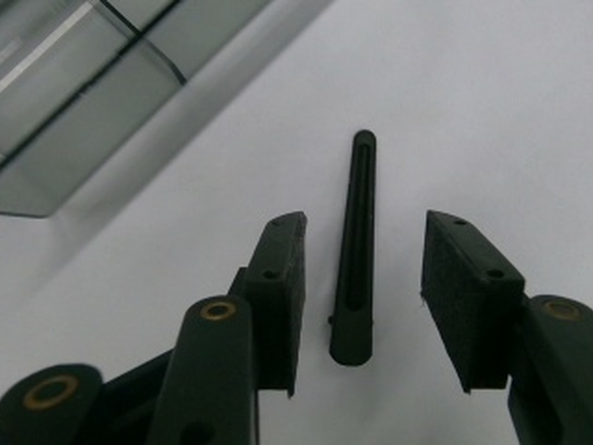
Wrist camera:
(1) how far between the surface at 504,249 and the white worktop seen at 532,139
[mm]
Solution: ~42 mm
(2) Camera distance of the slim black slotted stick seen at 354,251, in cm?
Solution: ~13 cm
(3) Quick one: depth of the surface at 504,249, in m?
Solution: ~0.14 m
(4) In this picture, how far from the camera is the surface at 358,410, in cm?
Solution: ~14 cm
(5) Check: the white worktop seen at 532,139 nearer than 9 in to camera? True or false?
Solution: True
